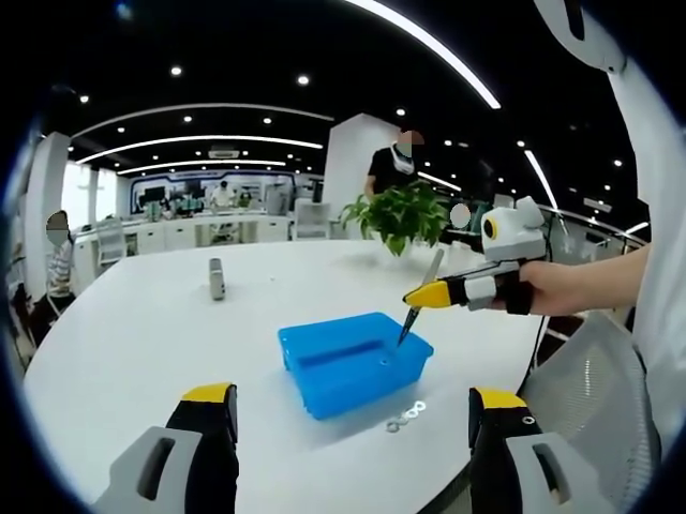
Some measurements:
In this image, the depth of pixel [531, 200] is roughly 19 cm.
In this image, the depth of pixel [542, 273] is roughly 18 cm.
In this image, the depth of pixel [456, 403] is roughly 24 cm.
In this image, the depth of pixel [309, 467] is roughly 15 cm.
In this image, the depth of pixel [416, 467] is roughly 15 cm.
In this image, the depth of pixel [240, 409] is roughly 20 cm.
